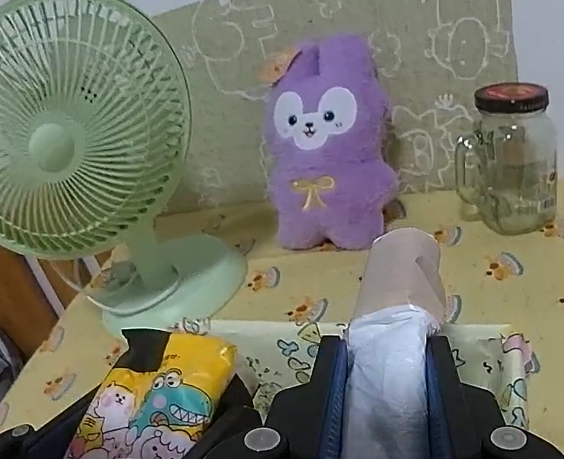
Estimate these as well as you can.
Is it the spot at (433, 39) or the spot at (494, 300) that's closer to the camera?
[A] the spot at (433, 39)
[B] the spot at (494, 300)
B

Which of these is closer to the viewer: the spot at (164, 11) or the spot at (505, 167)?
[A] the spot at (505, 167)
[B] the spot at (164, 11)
A

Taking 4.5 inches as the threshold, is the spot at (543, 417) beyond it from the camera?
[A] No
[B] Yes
B

